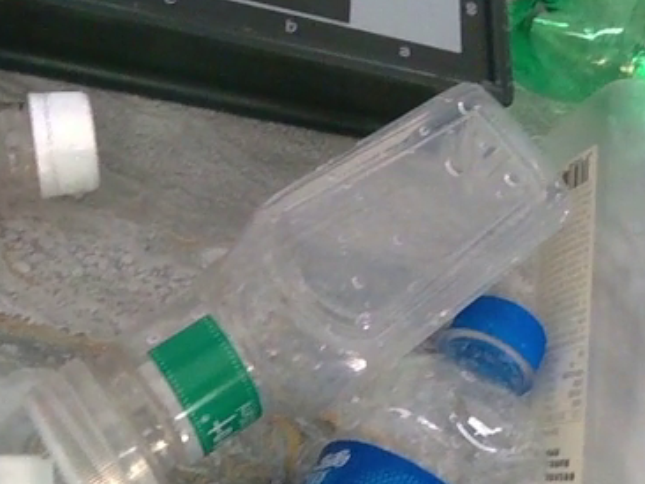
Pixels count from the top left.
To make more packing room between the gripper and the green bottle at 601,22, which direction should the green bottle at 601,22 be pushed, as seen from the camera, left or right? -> right
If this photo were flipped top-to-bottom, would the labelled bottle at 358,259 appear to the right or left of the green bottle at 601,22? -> left
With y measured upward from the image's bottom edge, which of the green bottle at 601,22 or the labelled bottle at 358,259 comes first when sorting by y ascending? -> the labelled bottle
